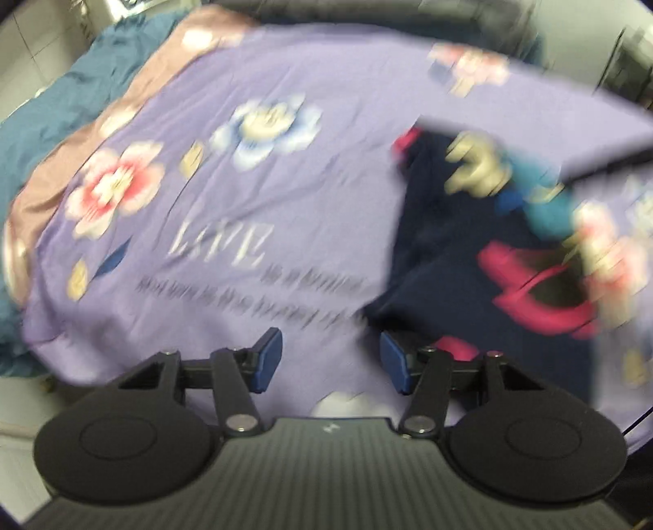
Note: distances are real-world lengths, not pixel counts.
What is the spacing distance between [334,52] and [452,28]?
0.669 meters

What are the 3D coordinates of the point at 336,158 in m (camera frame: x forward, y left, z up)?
(0.282, -0.002, 0.100)

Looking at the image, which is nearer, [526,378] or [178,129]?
[526,378]

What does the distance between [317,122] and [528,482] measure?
33.7 cm

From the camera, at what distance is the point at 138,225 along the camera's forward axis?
25.8cm

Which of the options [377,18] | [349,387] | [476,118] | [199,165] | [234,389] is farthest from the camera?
[377,18]

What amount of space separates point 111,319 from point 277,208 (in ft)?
0.633

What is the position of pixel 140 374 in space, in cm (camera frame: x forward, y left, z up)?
(7.5, 6.0, -3.5)

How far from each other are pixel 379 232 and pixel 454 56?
1.631 ft

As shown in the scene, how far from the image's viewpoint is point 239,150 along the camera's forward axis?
287mm

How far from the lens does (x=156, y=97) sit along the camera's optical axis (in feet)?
1.228

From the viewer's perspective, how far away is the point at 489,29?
0.645 metres

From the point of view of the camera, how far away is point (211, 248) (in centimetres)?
24.6

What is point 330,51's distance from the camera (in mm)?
375

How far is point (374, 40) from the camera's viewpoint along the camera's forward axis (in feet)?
1.343

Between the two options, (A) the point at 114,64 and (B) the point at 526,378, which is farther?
(A) the point at 114,64

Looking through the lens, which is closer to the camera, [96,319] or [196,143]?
[96,319]

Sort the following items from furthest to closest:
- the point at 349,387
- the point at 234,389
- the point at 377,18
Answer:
the point at 377,18
the point at 349,387
the point at 234,389

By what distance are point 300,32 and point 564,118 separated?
20.10 inches

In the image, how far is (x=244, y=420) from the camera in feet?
0.199

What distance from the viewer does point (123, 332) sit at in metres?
0.222

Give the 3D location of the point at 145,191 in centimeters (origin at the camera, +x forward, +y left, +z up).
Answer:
(27.2, 20.1, 7.5)

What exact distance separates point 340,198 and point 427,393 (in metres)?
0.212
